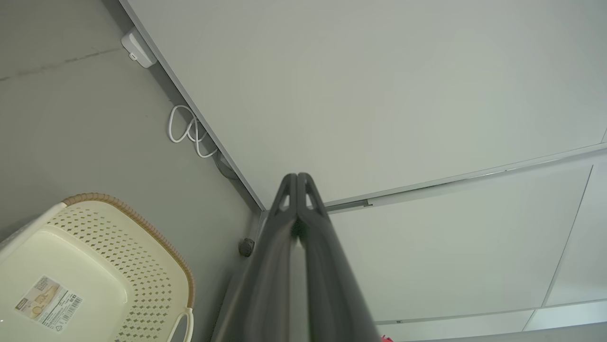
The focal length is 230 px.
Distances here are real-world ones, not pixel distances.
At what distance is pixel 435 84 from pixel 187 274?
745 mm

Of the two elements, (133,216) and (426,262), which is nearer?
(133,216)

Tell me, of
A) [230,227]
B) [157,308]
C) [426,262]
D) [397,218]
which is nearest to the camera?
[157,308]

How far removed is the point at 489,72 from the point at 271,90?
58.2cm

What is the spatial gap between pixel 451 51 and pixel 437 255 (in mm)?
885

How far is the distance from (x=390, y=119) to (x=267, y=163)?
433 millimetres

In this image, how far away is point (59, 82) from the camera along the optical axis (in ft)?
1.47

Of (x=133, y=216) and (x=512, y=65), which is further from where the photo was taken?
(x=512, y=65)

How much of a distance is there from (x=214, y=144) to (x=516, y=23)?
3.084 feet

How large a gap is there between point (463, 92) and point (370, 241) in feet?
2.26

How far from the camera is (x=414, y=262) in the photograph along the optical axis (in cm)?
109.1

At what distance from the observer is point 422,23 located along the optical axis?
0.54 meters

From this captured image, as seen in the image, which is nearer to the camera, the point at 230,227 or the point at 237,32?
the point at 237,32

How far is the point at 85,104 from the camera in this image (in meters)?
0.49

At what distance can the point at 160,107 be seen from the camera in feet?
2.25

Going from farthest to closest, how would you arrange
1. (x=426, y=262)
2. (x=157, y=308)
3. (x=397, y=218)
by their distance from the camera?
(x=426, y=262) → (x=397, y=218) → (x=157, y=308)

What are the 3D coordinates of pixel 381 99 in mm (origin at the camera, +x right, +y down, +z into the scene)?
(220, -184, 653)

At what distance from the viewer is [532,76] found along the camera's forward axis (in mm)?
575

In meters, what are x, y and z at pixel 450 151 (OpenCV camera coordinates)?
(0.469, -0.039, 0.732)

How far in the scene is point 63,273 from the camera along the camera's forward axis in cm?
36.7

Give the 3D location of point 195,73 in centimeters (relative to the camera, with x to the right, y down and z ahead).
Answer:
(-31.0, -26.0, 65.5)

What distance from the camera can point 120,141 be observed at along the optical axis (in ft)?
1.78

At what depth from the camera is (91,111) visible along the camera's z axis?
495mm
